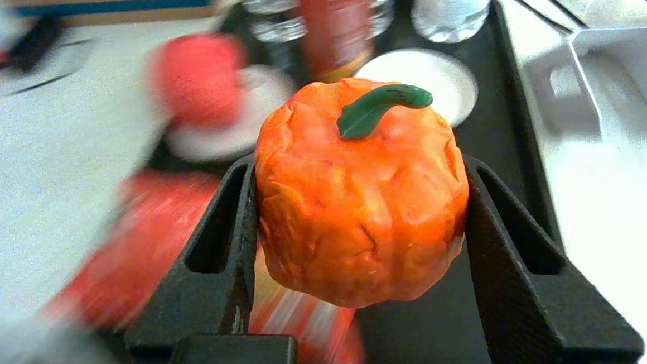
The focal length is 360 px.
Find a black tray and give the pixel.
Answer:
[507, 114]

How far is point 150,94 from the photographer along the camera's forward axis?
38.6 cm

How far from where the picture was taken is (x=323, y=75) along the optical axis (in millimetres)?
327

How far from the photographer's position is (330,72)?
1.049 ft

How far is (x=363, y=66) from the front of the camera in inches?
13.16

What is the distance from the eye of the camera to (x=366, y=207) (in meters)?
0.110
